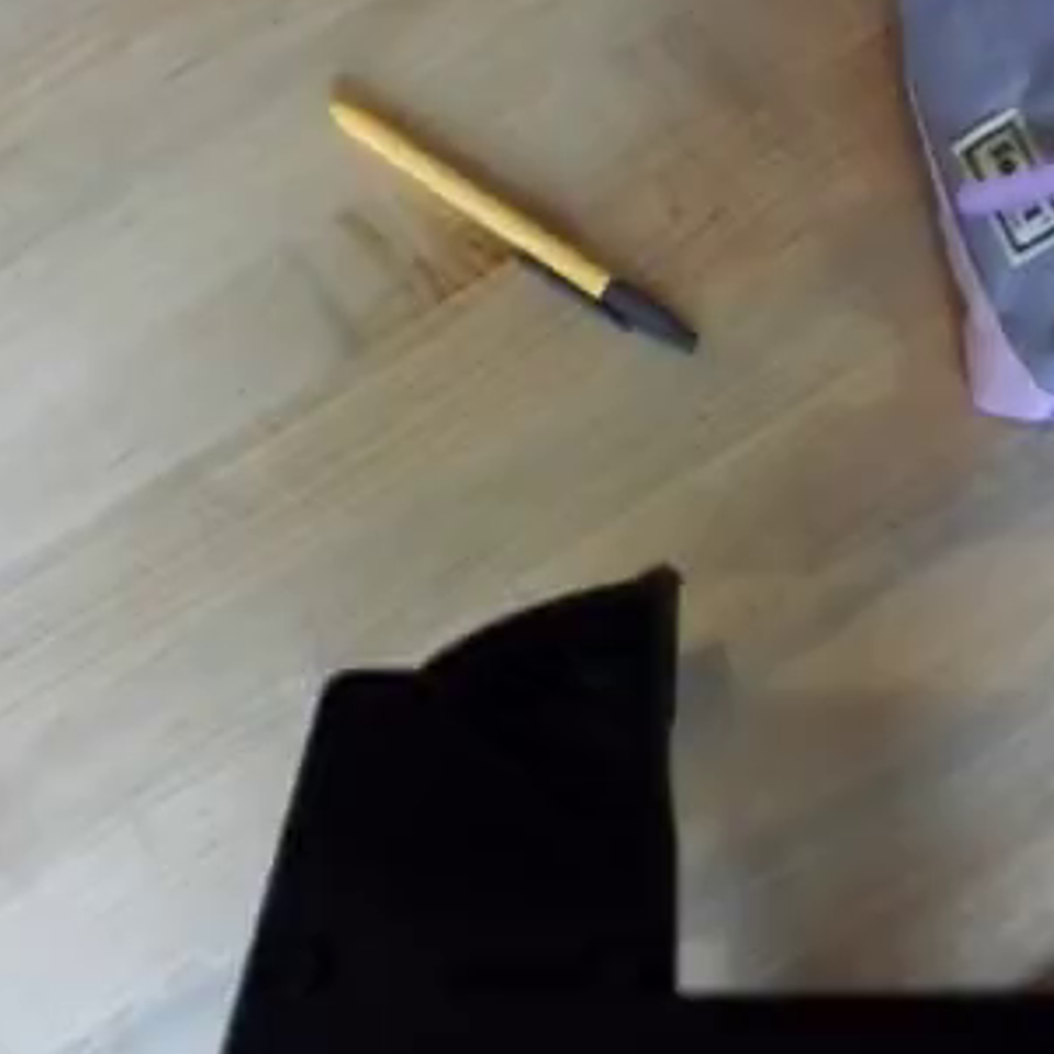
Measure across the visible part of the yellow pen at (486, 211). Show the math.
Actual span ≈ 14.6 cm
Endpoints: (331, 108), (692, 349)
Span in the image = √((692 − 331)² + (349 − 108)²) = 434 px
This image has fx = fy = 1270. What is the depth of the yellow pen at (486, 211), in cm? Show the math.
Depth = focal length × actual span ÷ span in the image = 1270 × 14.6 ÷ 434 = 42.7 cm
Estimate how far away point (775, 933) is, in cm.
38.1
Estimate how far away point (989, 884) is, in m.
0.382
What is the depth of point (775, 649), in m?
0.394
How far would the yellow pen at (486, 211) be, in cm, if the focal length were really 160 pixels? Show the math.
Depth = focal length × actual span ÷ span in the image = 160 × 14.6 ÷ 434 = 5.4 cm
